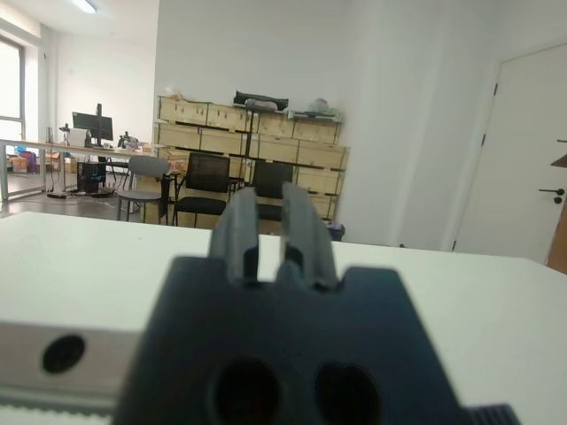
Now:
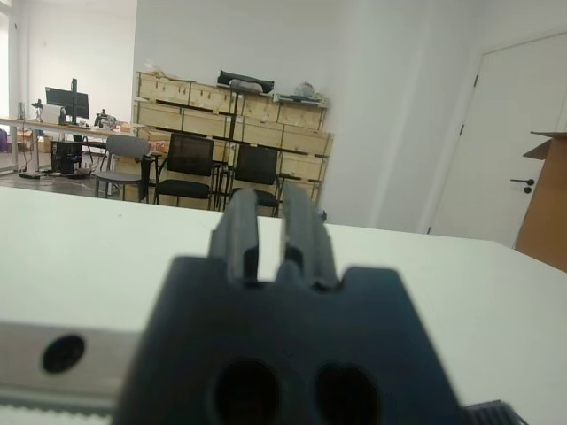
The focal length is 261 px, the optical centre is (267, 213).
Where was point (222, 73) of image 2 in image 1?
[238, 93]
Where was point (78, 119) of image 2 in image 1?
[102, 141]
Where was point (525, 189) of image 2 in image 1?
[555, 200]
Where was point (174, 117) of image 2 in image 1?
[193, 137]
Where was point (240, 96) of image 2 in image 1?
[255, 114]
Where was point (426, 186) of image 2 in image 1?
[449, 198]
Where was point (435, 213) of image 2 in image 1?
[460, 226]
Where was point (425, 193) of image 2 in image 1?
[448, 205]
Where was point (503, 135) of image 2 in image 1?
[528, 144]
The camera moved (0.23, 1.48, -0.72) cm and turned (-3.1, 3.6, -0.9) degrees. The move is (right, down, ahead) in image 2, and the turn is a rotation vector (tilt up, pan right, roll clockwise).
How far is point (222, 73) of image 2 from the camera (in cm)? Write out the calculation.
Match in image 1: (238, 93)
Lens distortion: small
Corrected for the turn = (238, 93) rotated by (3.1, -3.6, 0.9) degrees = (222, 74)
Shift in y = 74 - 73 = 1 px, too small to triangulate
Depth by eye ≈ 273.2 cm
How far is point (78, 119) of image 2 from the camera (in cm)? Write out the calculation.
Match in image 1: (102, 141)
Lens distortion: small
Corrected for the turn = (102, 141) rotated by (3.1, -3.6, 0.9) degrees = (76, 119)
Shift in x = 76 - 78 = -2 px, too small to triangulate
Depth by eye ≈ 327.9 cm
